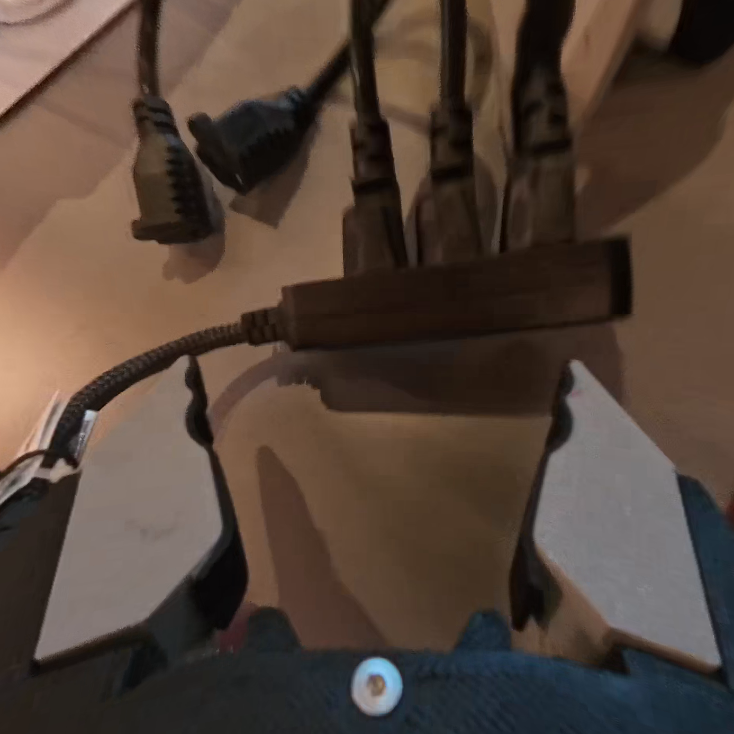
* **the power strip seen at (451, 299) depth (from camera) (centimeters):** 13.9
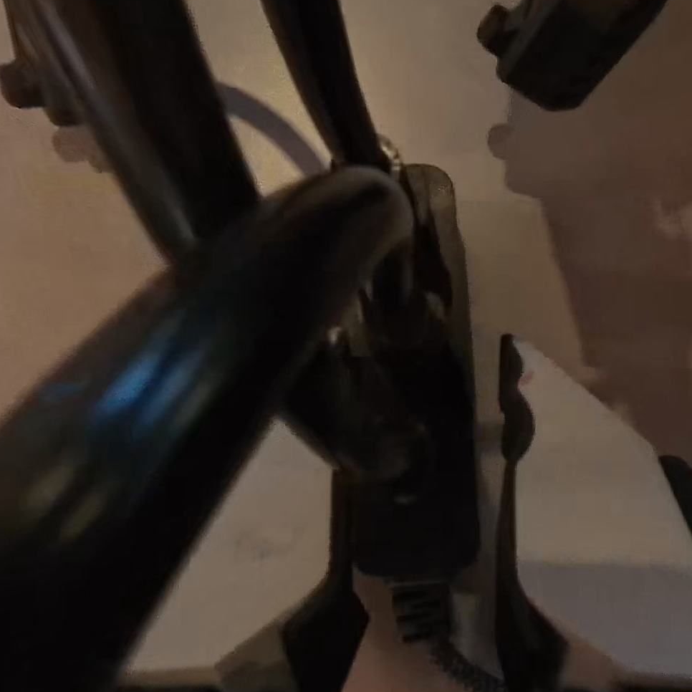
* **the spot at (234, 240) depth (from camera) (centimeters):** 5.2
